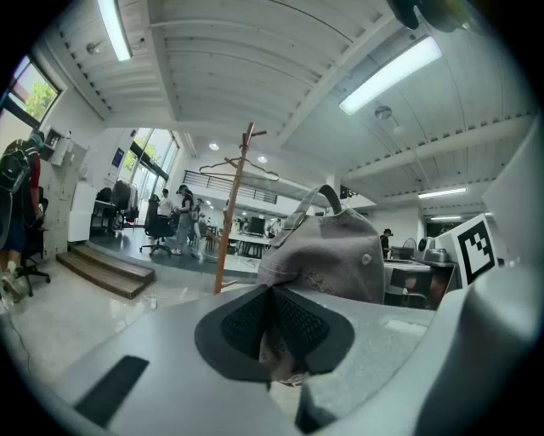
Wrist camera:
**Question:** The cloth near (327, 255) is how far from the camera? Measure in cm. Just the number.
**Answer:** 11.4

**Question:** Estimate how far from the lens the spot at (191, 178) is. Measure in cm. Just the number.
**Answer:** 568.8

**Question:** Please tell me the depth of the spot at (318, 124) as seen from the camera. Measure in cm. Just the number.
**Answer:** 168.3

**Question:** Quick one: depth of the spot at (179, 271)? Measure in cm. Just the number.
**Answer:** 179.7

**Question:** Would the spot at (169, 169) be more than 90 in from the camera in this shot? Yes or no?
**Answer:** Yes

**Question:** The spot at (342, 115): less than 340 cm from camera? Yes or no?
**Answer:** Yes

